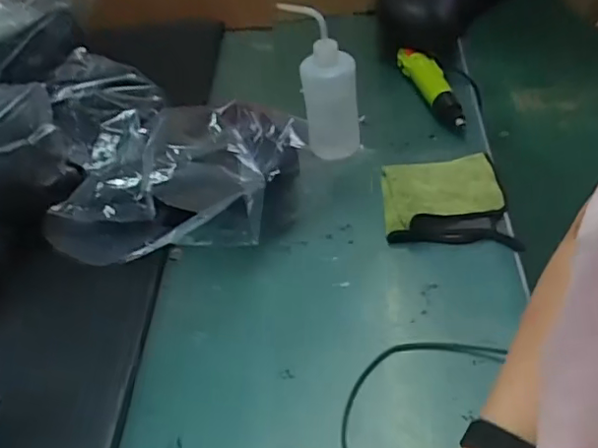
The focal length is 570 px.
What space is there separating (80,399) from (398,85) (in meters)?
0.681

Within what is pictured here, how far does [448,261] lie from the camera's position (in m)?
0.687

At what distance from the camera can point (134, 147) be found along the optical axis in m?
0.744

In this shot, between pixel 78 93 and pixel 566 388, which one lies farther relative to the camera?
pixel 78 93

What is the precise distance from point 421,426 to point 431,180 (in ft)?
1.144

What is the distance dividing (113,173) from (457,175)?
44.3 cm

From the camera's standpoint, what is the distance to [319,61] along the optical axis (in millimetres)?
756

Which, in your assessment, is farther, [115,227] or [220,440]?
[115,227]

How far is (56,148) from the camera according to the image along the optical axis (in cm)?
75.7

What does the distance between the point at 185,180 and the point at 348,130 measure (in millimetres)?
301

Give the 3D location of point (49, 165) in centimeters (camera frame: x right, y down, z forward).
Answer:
(-30.8, -7.1, 74.7)

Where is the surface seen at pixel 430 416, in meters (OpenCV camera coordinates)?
(0.130, 0.192, 0.550)

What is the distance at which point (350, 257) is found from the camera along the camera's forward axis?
2.342 ft

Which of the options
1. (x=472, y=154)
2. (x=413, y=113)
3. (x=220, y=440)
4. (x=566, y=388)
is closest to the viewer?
(x=566, y=388)

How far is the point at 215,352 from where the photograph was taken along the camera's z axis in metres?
0.633

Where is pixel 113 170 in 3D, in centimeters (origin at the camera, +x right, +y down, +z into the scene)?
(-21.8, -6.2, 70.4)

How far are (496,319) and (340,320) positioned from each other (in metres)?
0.174

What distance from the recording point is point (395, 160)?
812 mm

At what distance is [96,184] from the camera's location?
0.678 m

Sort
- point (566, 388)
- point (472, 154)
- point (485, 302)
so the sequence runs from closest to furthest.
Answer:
point (566, 388) < point (485, 302) < point (472, 154)

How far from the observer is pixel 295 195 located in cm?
75.4

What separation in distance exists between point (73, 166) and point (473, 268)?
52.1 centimetres

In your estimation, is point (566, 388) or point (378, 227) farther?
point (378, 227)
